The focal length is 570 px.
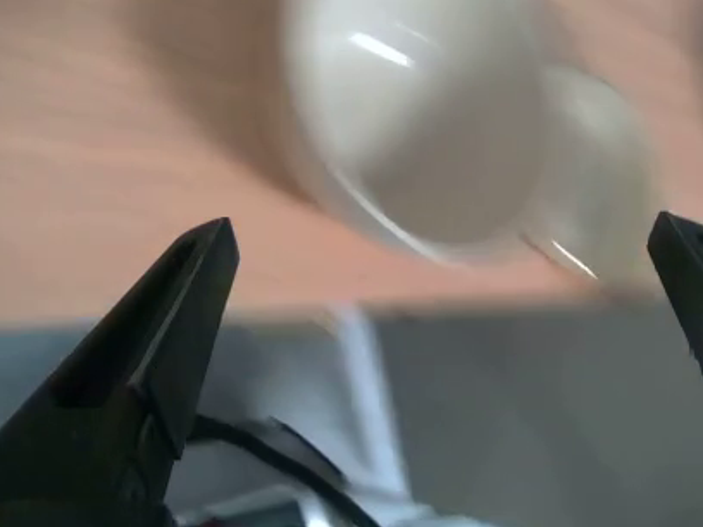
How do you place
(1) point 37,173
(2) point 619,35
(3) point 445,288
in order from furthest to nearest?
(2) point 619,35
(3) point 445,288
(1) point 37,173

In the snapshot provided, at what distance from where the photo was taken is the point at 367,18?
28.0cm

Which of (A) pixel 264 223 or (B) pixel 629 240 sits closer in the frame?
(A) pixel 264 223

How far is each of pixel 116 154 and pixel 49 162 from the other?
25 millimetres

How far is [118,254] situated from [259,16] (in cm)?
13.8

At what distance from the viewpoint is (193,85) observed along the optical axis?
10.38 inches

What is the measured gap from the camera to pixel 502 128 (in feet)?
0.960

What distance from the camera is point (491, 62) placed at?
296mm

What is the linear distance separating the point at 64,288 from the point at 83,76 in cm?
8.7

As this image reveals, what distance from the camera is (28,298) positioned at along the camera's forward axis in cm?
21.5

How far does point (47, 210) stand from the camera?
0.737 feet

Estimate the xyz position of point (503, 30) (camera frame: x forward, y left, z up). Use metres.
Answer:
(0.292, -0.081, 0.125)

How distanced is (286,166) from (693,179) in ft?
1.617

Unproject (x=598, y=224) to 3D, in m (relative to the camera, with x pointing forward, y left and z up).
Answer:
(0.429, -0.196, 0.031)

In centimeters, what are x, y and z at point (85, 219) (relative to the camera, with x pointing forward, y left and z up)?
(23.2, 10.4, 1.7)

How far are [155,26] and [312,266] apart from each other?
13.0 cm

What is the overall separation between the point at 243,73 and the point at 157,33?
41 millimetres

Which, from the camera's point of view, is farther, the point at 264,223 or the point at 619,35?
the point at 619,35

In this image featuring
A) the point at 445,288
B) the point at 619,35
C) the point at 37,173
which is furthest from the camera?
the point at 619,35

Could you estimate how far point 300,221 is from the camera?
292mm

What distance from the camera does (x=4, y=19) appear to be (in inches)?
8.78

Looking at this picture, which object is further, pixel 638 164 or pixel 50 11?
pixel 638 164

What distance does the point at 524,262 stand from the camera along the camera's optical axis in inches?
14.96
